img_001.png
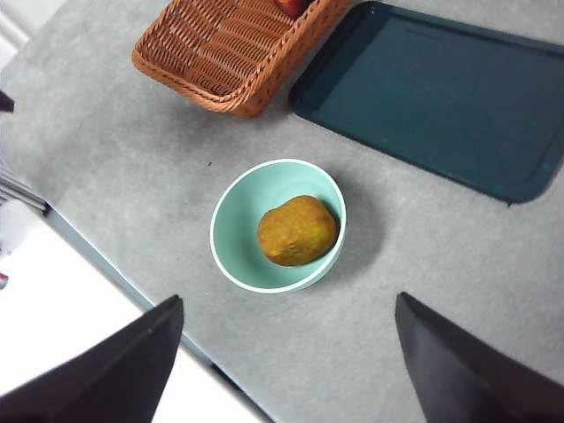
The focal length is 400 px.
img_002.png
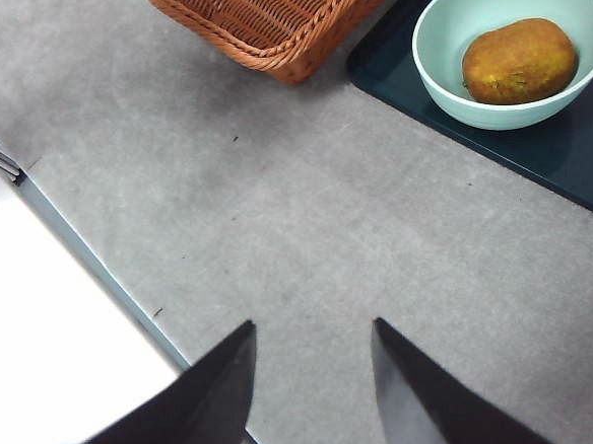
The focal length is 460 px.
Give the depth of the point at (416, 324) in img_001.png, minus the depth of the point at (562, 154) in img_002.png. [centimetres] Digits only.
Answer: -20.6
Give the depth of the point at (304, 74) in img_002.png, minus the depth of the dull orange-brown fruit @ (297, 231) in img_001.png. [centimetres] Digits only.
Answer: 5.7
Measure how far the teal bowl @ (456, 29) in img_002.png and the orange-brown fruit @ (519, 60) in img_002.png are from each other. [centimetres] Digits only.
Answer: 6.5
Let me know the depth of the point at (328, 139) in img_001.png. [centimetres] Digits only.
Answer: 41.4
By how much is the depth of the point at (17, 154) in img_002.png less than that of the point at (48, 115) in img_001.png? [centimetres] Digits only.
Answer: 12.0
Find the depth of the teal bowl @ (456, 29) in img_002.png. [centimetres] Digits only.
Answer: 34.0
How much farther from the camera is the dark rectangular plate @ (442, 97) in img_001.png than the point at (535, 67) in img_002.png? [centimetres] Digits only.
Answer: 9.2
